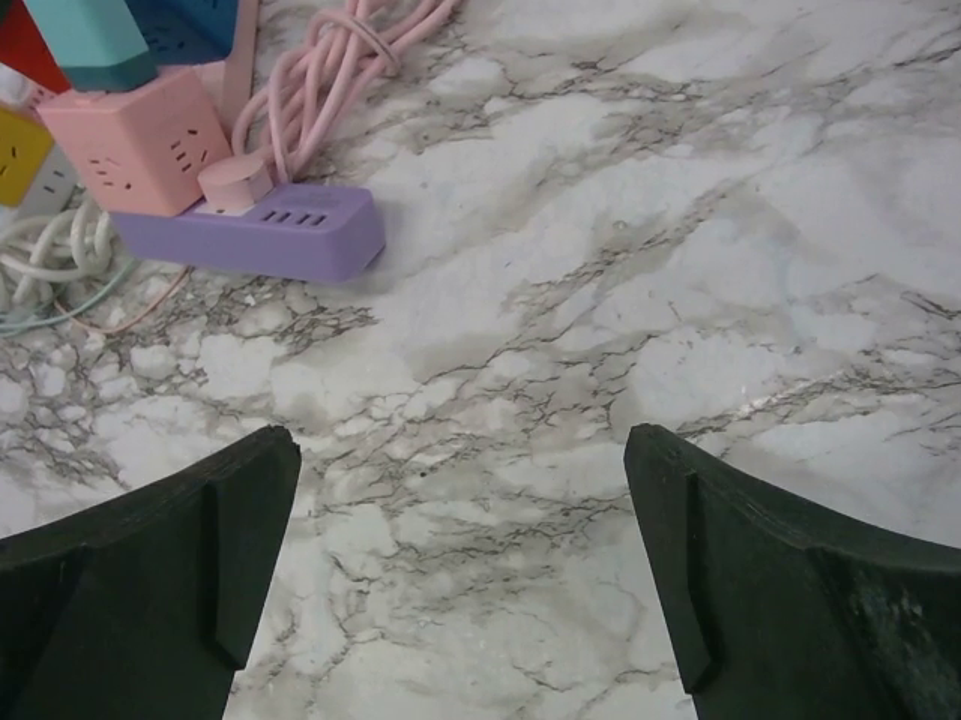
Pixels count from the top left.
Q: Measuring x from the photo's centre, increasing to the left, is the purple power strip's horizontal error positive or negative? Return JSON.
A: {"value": "positive"}
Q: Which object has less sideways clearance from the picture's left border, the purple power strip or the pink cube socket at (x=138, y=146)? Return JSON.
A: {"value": "the pink cube socket"}
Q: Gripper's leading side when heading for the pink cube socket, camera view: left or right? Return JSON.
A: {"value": "left"}
